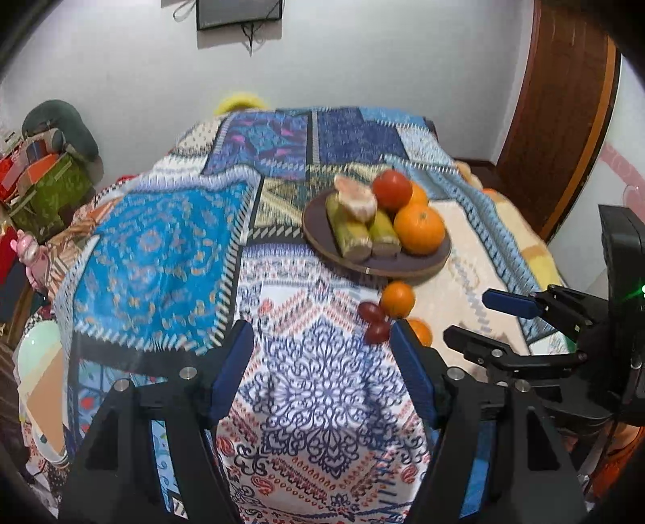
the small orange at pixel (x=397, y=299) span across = 0.033 m.
